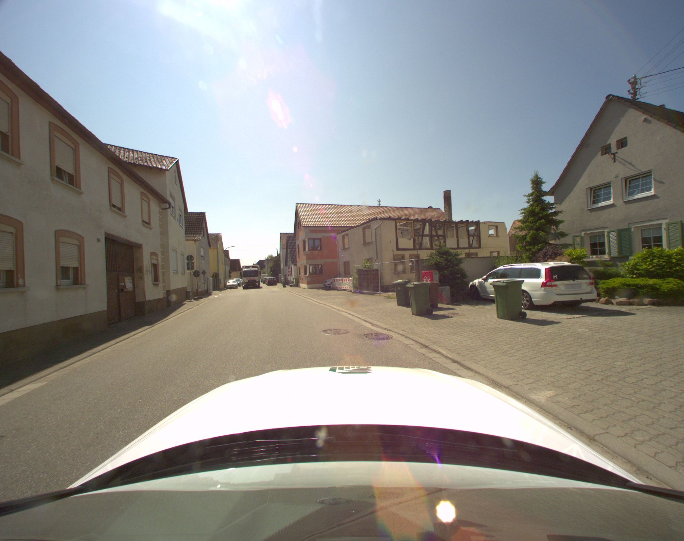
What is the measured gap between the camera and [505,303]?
7010mm

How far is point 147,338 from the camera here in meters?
6.67

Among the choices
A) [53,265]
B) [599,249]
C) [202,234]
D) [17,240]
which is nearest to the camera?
[17,240]

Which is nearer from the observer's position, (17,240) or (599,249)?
(17,240)

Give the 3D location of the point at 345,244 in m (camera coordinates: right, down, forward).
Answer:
(-0.11, -2.47, 25.98)

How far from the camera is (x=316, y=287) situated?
95.9ft

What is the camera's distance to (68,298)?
22.8ft

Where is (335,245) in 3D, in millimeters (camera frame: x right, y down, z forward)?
(-1339, -2774, 30117)

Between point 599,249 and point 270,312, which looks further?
point 599,249

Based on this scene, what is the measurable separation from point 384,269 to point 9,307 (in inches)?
650

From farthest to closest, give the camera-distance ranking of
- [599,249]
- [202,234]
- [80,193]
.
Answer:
[202,234]
[599,249]
[80,193]

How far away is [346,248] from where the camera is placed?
23.9 meters

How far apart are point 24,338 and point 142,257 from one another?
6976 mm

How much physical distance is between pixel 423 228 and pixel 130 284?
18380mm

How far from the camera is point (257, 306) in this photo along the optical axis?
42.8ft

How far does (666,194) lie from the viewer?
32.9ft

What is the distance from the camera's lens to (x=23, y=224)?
5620 millimetres

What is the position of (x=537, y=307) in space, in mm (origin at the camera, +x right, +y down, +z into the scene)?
(6336, 1257, 8484)

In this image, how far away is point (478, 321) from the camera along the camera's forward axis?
22.2 ft

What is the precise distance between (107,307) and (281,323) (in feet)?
20.7

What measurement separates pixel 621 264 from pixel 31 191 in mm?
18035

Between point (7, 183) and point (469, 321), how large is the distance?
35.8ft
